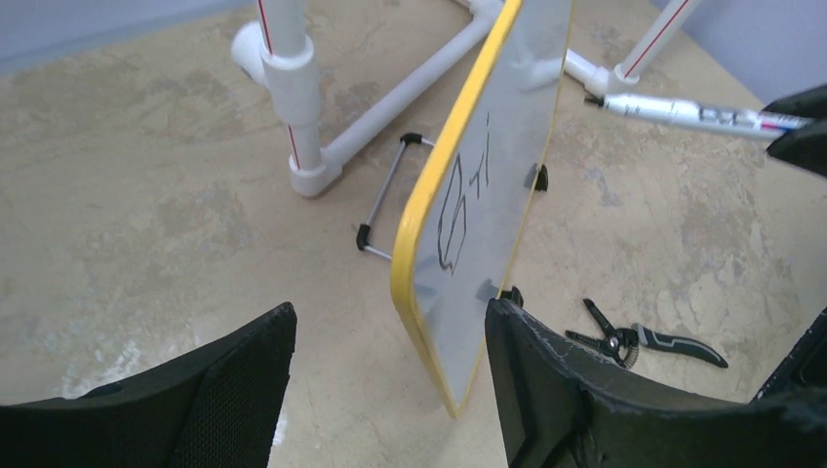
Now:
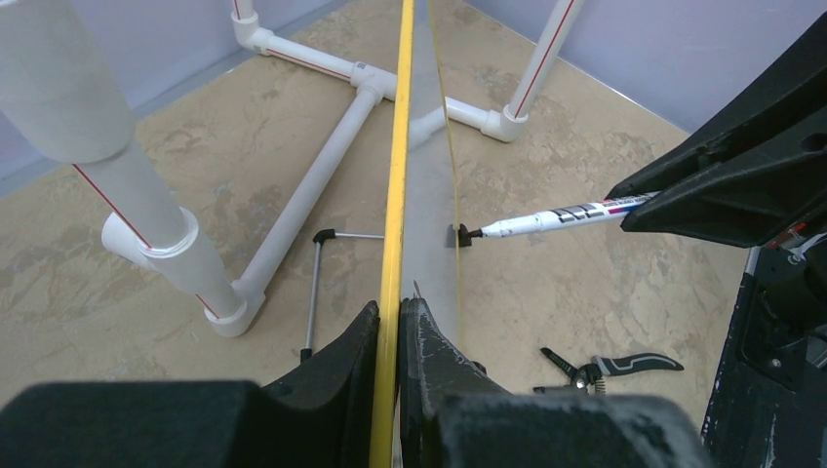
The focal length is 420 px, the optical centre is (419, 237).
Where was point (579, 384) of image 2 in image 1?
[612, 343]
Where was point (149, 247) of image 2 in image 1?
[271, 53]
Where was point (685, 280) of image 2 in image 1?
[758, 287]
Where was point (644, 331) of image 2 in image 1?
[696, 319]
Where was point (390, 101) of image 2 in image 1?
hidden
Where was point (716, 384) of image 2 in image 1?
[759, 394]
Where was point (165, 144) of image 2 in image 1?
hidden
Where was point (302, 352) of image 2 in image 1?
[361, 228]
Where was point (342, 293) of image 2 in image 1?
[410, 192]
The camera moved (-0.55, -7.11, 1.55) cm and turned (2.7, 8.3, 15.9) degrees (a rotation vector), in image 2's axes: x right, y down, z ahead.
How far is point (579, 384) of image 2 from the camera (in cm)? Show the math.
Same point in image 1: (612, 343)
Lens distortion: small
Without the rotation = (612, 343) rotated by (-2.7, -8.3, -15.9) degrees = (567, 311)
Shift in y = 311 − 384 = -73 px
Pixels from centre = 311 − 237 = 74 px
Depth = (focal length × move down − pixels from centre × move ahead) ÷ shift = (420 × (-7.11) − 74 × 1.55) ÷ (-73) = (-2986.2 − 114.7) ÷ (-73) = -3100.9 ÷ (-73) = 42.5 cm
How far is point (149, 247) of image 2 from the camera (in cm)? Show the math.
Same point in image 1: (271, 53)
Lens distortion: small
Without the rotation = (271, 53) rotated by (-2.7, -8.3, -15.9) degrees = (156, 122)
Shift in y = 122 − 247 = -125 px
Pixels from centre = 122 − 237 = -115 px
Depth = (focal length × move down − pixels from centre × move ahead) ÷ shift = (420 × (-7.11) − (-115) × 1.55) ÷ (-125) = (-2986.2 − (-178.25)) ÷ (-125) = -2807.95 ÷ (-125) = 22.5 cm
